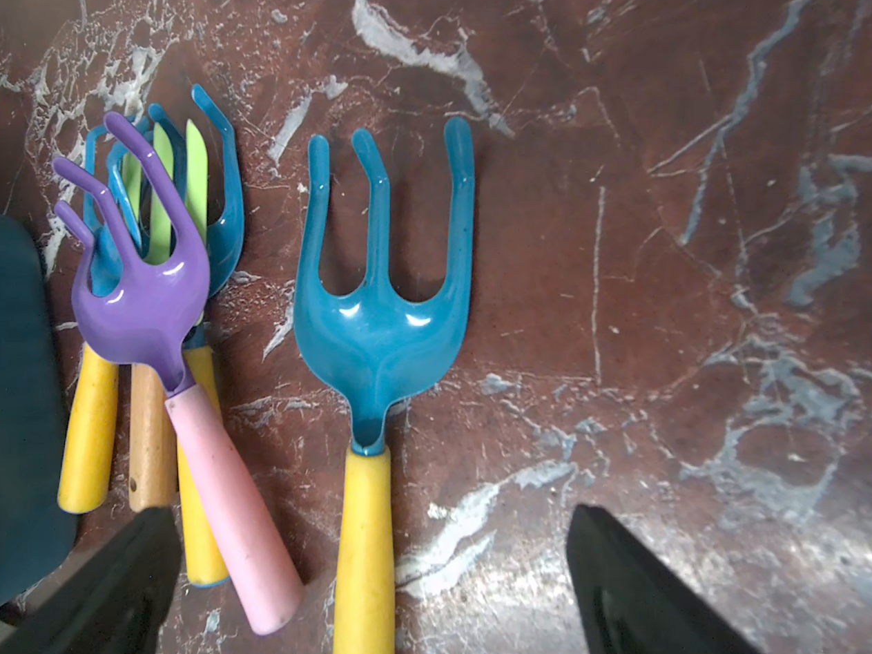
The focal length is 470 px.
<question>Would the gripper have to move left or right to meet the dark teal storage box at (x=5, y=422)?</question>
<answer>left</answer>
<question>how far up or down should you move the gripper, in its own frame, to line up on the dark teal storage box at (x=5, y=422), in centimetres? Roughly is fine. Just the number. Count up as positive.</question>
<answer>-11</answer>
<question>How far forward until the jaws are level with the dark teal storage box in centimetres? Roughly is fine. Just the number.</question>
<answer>14</answer>
